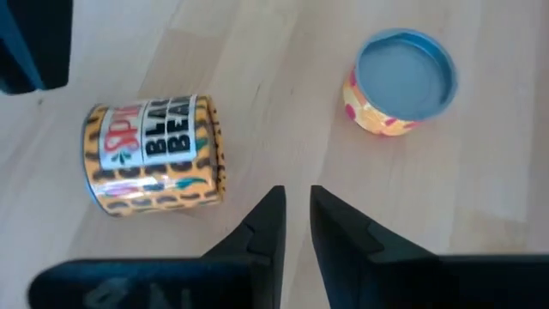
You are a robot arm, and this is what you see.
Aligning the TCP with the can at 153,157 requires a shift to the left.
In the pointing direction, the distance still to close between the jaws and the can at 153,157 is 1 in.
